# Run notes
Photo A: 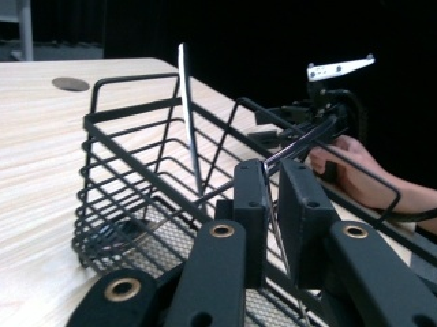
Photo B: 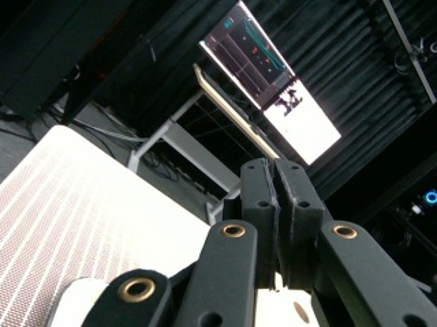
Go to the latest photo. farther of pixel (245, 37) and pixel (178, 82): pixel (178, 82)
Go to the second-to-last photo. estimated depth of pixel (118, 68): 567 mm
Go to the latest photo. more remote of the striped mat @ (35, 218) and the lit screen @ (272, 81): the lit screen
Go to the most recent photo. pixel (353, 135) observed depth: 2576 mm
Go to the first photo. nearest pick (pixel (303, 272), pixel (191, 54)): pixel (303, 272)
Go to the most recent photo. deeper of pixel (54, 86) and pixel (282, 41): pixel (282, 41)
